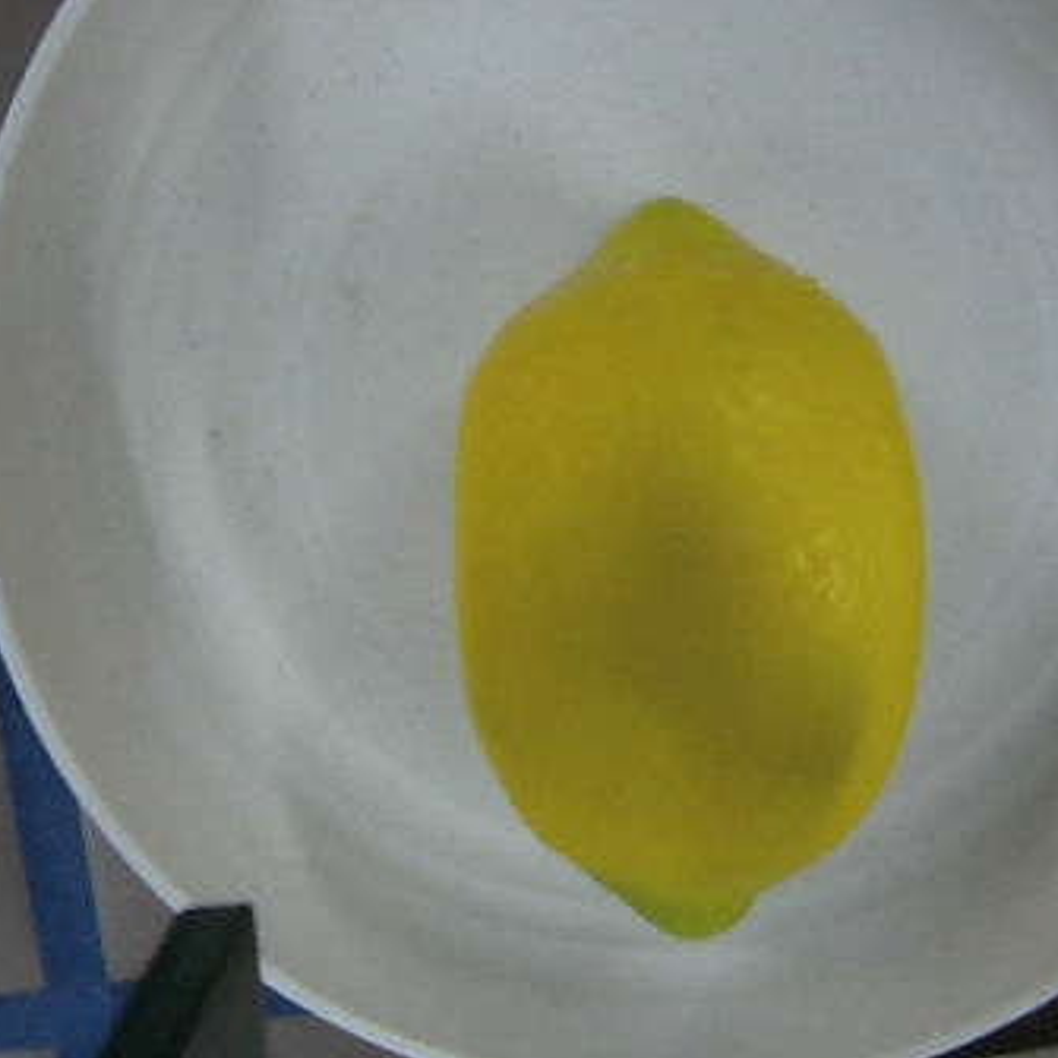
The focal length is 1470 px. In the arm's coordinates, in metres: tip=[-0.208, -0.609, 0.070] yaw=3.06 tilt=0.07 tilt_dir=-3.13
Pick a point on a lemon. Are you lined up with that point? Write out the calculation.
Lemon: at (690, 529)
Going straight down, the gripper lands at: (679, 876)
Error right in the image ≈ 0.001 m
Error up in the image ≈ 0.043 m
Image right, in the arm's axes = (cos(yaw), sin(yaw)) = (cos(3.06), sin(3.06)) = (-0.997, 0.082)
Image up, in the arm's axes = (-sin(yaw), cos(yaw)) = (-0.082, -0.997)
Move = error right * image right + error up * image up = 0.001 * (-0.997, 0.082) + 0.043 * (-0.082, -0.997) = (-0.005, -0.043) m
New position = tip + move = (-0.208, -0.609) + (-0.005, -0.043) = (-0.213, -0.652) m
Distance to move = sqrt((-0.005)^2 + (-0.043)^2) = 0.043 m
Lined up (within 0.02 m)? 0.043 >= 0.02, so no
